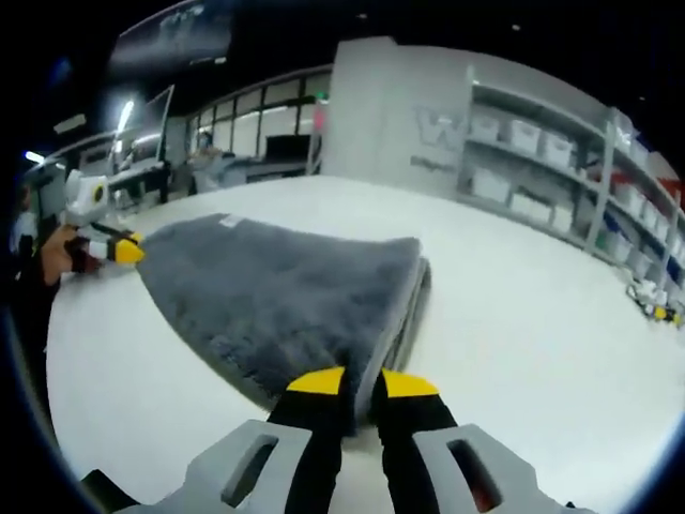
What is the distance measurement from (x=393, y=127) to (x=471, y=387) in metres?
2.791

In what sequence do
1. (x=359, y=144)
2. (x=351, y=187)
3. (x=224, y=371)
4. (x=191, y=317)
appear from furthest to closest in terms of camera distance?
(x=359, y=144) > (x=351, y=187) > (x=191, y=317) > (x=224, y=371)

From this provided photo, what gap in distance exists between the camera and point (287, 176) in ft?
8.153

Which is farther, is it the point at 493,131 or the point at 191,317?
the point at 493,131

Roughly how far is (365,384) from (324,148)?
2.976 metres

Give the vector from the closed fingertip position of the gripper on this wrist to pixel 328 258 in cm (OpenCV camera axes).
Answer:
(-3.8, -6.3, 7.2)

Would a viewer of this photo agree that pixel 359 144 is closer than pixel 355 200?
No

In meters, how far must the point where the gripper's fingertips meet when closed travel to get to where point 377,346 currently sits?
0.021

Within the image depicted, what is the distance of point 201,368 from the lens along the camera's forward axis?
11.3cm

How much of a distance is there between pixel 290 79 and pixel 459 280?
4450mm

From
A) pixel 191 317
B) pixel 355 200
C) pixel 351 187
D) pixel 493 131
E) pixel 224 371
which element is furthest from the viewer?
pixel 493 131

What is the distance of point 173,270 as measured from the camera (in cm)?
17.2

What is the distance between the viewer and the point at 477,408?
0.364 ft

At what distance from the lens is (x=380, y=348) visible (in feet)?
0.369

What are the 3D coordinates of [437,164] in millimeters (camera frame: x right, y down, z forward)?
(898, -1173, 2295)

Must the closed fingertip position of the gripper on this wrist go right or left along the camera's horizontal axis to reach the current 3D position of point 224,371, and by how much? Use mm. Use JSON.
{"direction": "left", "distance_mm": 94}

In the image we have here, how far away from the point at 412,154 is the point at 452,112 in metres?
0.721

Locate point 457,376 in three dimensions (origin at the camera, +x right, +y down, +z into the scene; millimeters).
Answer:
(70, 77, 136)

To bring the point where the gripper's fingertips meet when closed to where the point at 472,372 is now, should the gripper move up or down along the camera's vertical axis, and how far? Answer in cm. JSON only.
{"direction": "down", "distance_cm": 2.1}

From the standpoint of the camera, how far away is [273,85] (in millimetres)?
3066

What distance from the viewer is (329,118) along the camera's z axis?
2.397 m

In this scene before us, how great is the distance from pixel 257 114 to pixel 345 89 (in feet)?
8.053

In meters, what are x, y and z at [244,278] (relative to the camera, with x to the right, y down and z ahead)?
(-0.094, 0.010, 0.171)

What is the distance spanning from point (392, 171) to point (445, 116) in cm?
96.2

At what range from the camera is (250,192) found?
62.4 cm

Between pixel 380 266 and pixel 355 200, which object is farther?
pixel 355 200

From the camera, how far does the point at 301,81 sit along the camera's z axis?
292.5 centimetres
